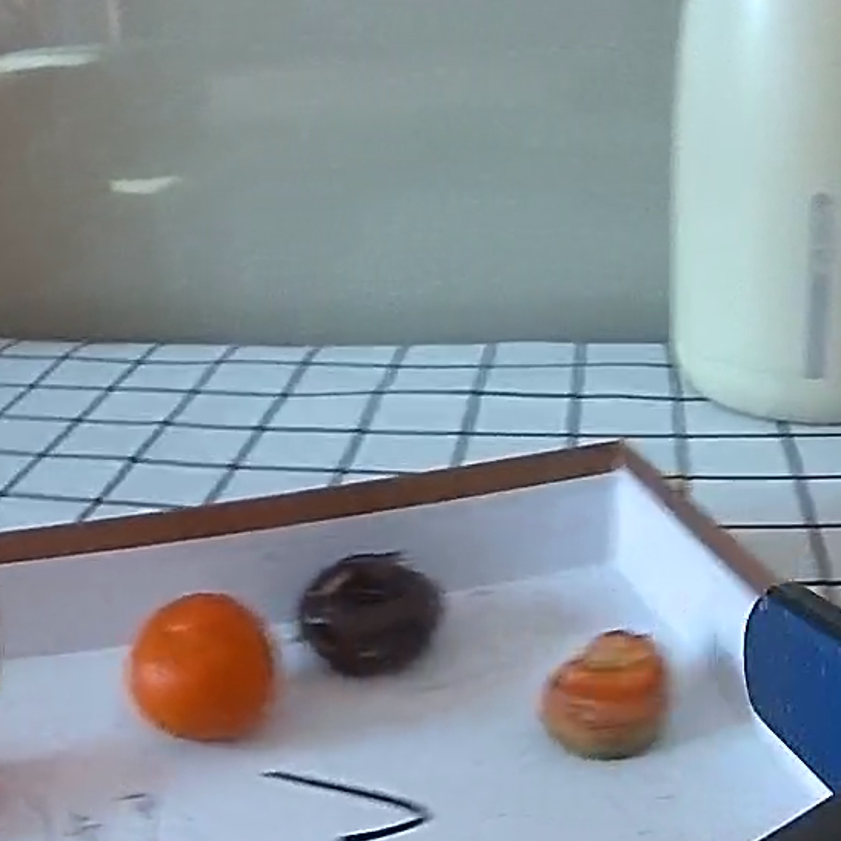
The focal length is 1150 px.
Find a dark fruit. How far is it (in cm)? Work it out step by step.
Location: (369, 611)
Opposite edges: (323, 660), (414, 569)
Size in the image = √((414 - 323)² + (660 - 569)²) = 129 px
Physical size ≈ 3.9 cm
Depth = focal length · physical size / size in the image = 1150 · 3.9 / 129 = 34.8 cm
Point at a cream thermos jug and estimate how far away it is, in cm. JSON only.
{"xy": [814, 83], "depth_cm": 44.4}
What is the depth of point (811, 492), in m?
0.430
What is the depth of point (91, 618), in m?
0.354
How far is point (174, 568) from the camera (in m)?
0.357
